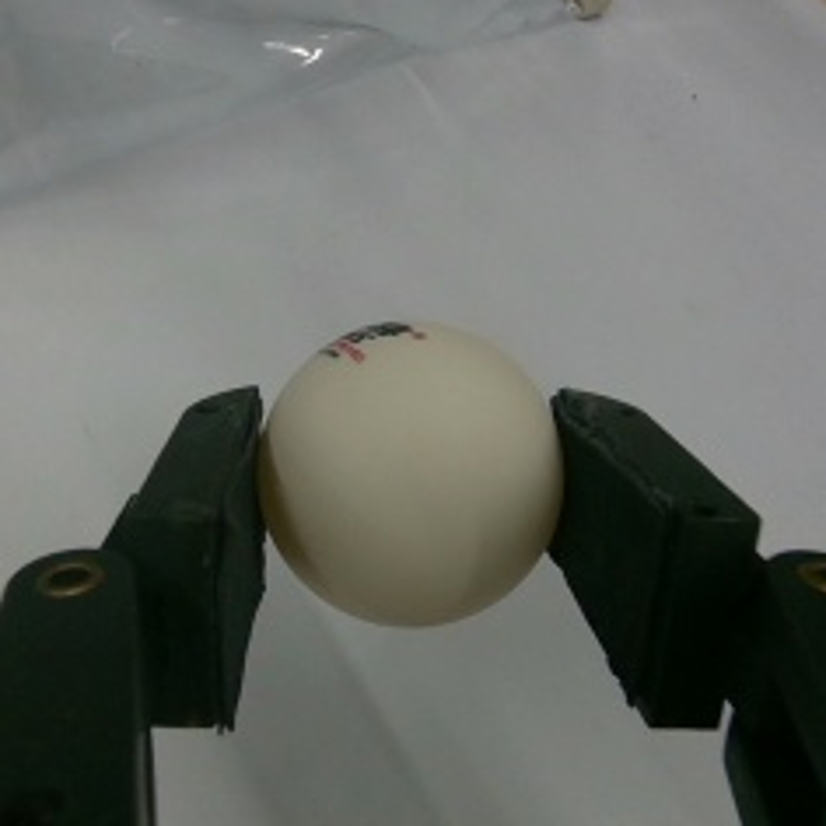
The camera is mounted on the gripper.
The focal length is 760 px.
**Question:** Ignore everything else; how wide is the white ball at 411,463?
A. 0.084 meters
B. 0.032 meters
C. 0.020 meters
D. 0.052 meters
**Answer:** B

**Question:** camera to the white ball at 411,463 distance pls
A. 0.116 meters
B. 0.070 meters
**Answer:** B

